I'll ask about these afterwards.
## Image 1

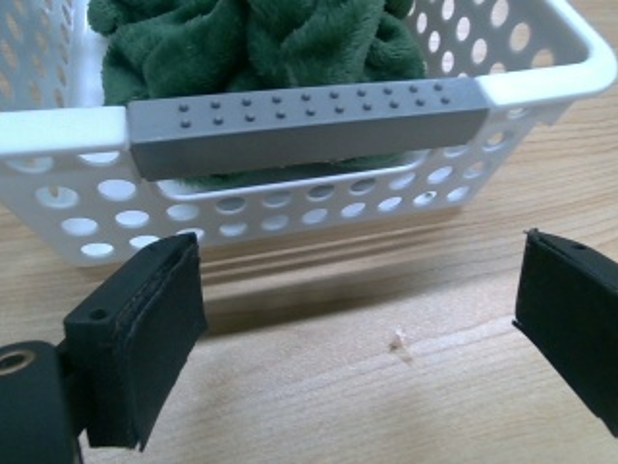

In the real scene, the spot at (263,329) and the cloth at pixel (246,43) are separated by 96 mm, point to point.
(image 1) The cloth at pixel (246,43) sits 141 mm from the camera.
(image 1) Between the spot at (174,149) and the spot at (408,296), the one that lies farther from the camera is the spot at (408,296).
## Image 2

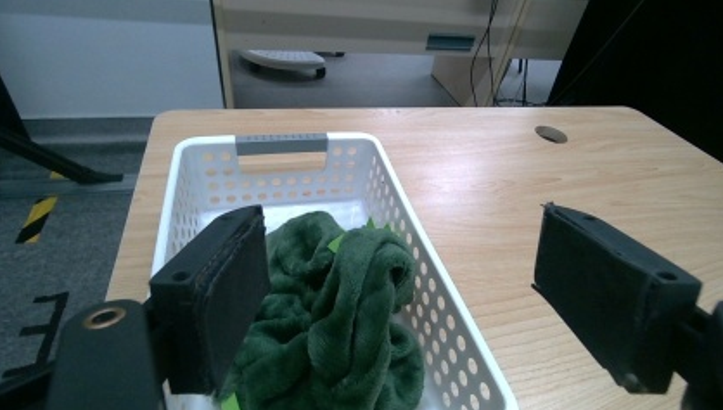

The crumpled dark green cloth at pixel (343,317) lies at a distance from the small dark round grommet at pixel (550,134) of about 500 mm.
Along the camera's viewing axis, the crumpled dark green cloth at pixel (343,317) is 193 mm out.
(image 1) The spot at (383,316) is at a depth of 147 mm.
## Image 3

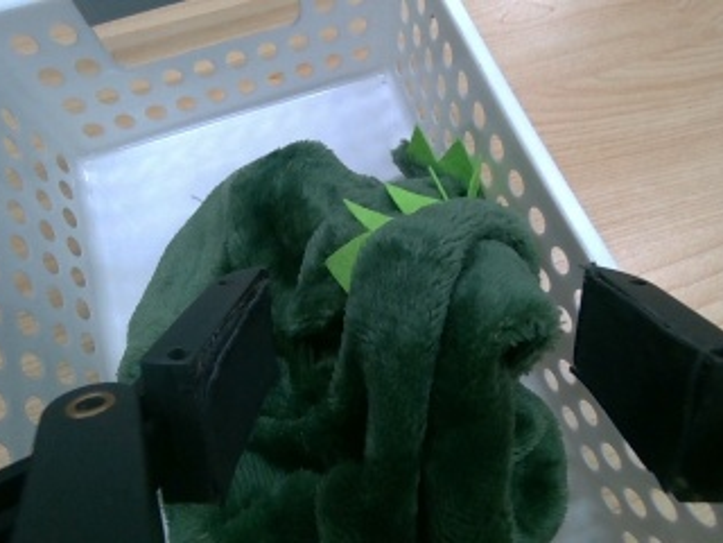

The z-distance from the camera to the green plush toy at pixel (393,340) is 98 mm.
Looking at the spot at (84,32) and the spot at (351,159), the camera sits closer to the spot at (84,32).
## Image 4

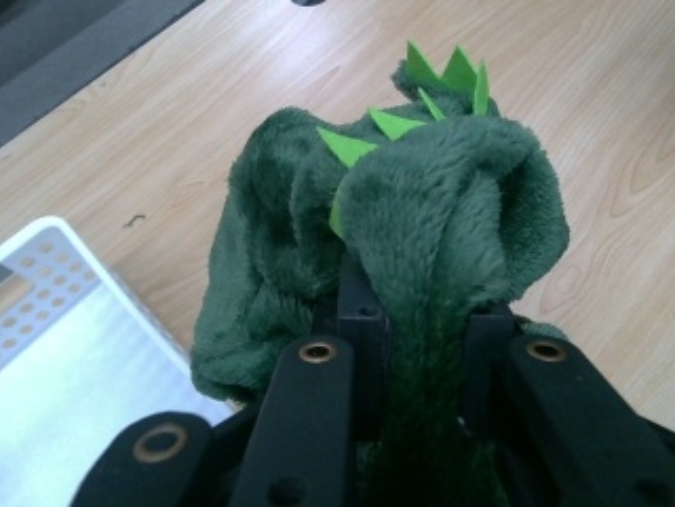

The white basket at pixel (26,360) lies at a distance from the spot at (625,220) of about 458 mm.
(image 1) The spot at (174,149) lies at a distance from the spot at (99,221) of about 49 mm.
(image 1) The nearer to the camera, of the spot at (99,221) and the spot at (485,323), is the spot at (99,221).
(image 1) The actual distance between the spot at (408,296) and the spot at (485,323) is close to 29 mm.
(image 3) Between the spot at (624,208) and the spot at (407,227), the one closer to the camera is the spot at (407,227).
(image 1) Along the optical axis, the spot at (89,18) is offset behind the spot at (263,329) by 46 mm.
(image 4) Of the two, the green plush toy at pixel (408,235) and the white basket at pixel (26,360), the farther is the white basket.
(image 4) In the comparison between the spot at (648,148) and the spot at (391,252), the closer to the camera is the spot at (391,252).
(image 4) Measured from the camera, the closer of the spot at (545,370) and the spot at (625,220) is the spot at (545,370).
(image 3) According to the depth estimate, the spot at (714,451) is 70 mm from the camera.
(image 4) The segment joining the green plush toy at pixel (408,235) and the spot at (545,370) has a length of 32 mm.
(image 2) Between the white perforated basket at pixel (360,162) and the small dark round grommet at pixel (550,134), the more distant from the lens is the small dark round grommet.
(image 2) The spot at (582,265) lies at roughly 82 mm from the camera.
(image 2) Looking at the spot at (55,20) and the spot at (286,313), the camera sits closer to the spot at (286,313).
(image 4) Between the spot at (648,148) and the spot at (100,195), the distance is 460 mm.
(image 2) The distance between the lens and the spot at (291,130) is 477 mm.
